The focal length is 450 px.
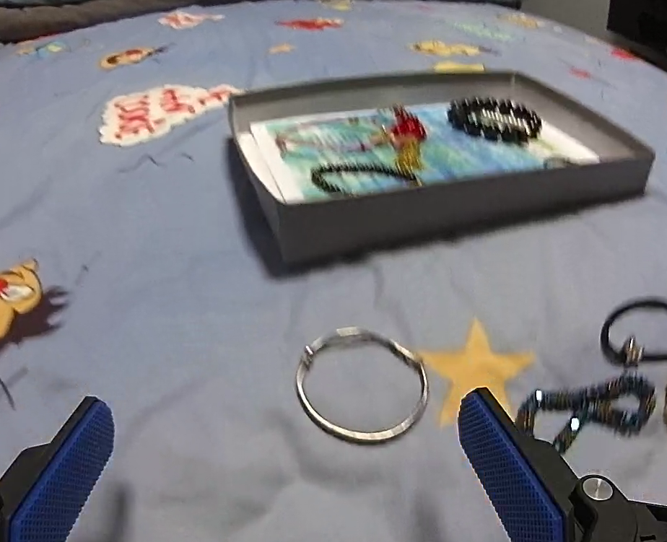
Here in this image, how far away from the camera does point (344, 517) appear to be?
131mm

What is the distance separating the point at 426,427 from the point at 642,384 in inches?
4.24

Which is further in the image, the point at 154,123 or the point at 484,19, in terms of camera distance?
the point at 484,19

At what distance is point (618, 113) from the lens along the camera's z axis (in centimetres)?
43.4

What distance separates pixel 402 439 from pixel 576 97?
0.503m

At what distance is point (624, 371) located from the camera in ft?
0.559

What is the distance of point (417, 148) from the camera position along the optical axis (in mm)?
326

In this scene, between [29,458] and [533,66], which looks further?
[533,66]

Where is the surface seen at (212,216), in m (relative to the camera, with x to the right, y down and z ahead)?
(-0.072, -0.033, 0.259)

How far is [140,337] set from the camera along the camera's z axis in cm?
18.1

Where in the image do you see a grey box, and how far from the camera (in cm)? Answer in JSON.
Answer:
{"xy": [468, 211], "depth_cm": 23.5}

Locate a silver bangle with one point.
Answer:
(364,385)

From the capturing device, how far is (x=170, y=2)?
37.20 inches

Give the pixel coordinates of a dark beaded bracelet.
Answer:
[587,410]

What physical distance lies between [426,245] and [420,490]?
0.130m

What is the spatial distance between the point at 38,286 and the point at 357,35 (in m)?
0.651

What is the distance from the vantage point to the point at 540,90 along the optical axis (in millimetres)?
379

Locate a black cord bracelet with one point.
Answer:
(647, 335)

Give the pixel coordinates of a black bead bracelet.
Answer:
[495,117]

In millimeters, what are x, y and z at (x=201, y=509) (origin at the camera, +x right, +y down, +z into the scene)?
(-42, 79, 127)

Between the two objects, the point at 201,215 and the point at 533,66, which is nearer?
the point at 201,215

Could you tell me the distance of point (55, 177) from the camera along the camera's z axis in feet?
0.968
